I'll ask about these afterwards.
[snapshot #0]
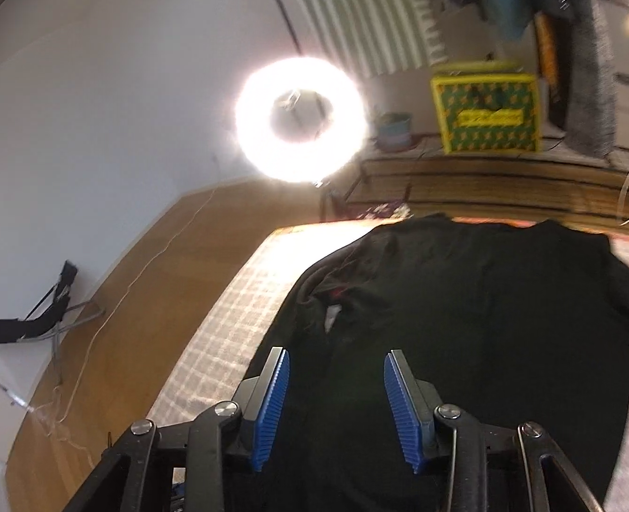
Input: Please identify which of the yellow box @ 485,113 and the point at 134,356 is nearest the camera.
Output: yellow box @ 485,113
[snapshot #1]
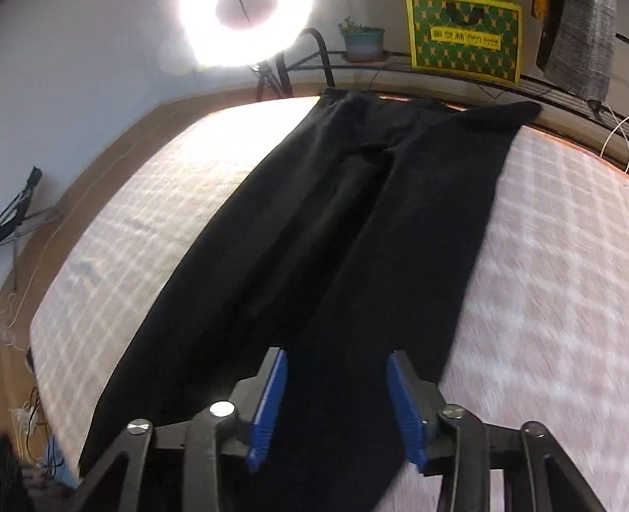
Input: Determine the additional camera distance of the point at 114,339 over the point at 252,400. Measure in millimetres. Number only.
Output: 168
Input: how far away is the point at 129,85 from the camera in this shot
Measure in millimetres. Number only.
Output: 1862
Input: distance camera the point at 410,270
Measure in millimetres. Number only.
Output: 185
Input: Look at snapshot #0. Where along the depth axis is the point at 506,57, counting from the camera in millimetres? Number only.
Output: 652
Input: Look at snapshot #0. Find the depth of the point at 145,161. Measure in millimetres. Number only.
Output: 2185
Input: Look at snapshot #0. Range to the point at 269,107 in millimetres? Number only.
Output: 590
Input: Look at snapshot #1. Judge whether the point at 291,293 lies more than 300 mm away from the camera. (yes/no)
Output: no
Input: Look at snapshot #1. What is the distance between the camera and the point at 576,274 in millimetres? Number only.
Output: 151
